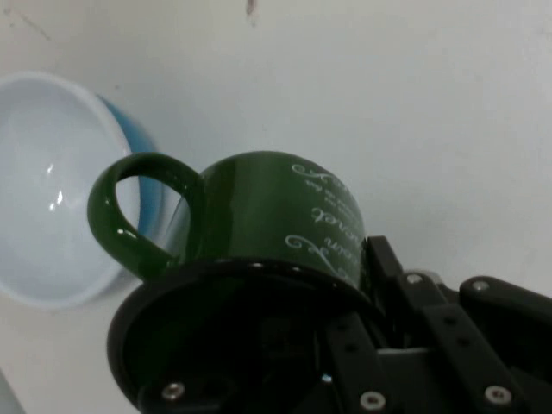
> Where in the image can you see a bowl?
column 52, row 190
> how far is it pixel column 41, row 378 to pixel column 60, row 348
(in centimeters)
3.5 cm
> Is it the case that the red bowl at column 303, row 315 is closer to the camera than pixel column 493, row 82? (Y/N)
not in this picture
